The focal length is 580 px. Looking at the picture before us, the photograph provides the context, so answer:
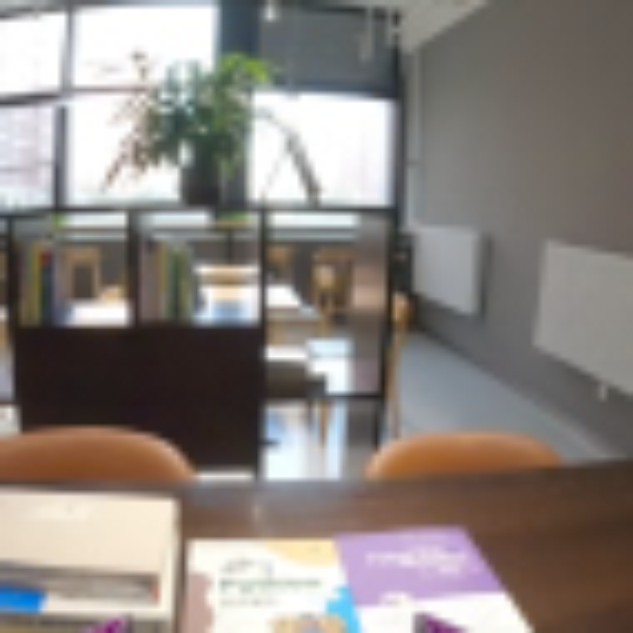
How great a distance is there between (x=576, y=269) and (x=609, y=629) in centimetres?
314.5

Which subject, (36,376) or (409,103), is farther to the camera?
(409,103)

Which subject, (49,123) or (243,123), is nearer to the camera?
(243,123)

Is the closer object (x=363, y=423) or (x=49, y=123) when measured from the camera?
(x=363, y=423)

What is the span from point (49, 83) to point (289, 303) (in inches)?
182.67

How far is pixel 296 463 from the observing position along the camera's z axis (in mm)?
3024

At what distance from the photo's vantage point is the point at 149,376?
66.42 inches

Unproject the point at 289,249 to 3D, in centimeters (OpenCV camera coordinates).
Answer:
(-25.4, -66.7, 574.9)

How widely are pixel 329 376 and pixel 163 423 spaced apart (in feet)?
2.143

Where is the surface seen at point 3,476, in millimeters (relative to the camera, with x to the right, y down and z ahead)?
(-554, 271, 899)

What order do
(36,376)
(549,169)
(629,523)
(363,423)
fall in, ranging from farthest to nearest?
(549,169), (363,423), (36,376), (629,523)

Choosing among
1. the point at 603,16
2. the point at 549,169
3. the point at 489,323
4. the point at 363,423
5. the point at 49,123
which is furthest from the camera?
the point at 49,123

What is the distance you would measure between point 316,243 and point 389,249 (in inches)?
159.27

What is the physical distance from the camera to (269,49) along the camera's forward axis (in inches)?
232.67

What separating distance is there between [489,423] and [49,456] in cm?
334.0

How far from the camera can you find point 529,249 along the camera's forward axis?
13.377 feet

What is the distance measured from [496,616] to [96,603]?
446 mm

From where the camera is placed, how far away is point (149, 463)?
0.977 meters

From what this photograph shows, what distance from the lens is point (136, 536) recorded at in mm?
588

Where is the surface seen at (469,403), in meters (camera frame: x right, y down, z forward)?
(1.135, 0.609, 4.162)

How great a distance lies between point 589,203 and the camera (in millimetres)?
3348

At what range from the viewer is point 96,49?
5.628 m

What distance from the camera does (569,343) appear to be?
3440 millimetres
